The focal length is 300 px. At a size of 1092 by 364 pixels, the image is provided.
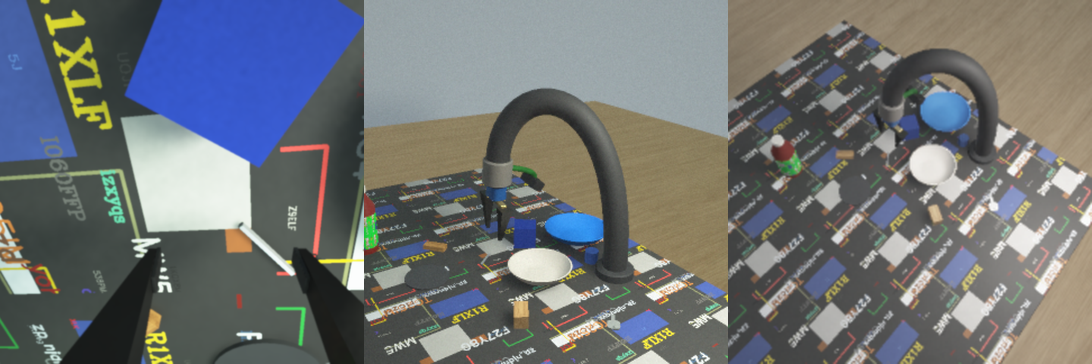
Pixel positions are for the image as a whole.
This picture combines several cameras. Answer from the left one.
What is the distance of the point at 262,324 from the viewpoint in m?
0.232

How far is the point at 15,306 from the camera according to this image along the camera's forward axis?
25.6 centimetres

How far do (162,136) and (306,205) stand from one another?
0.314 feet

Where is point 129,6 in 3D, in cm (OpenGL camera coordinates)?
(-2.4, 8.0, -13.7)

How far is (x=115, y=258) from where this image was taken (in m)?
0.215

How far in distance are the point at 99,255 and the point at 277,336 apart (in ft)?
0.513

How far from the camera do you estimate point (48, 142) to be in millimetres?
176

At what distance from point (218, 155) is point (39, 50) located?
0.348 ft

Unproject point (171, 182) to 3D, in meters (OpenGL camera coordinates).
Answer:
(-0.006, 0.000, -0.179)

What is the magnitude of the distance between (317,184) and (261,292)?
95mm

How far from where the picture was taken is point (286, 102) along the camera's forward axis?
0.096 meters

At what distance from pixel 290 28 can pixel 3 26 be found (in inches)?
5.41

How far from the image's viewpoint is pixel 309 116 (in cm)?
15.0

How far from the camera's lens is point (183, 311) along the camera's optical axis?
0.235 metres

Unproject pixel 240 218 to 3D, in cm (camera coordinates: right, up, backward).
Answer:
(3.7, -2.3, -18.6)

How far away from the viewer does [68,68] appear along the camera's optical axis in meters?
0.154

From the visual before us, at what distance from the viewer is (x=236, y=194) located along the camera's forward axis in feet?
0.583
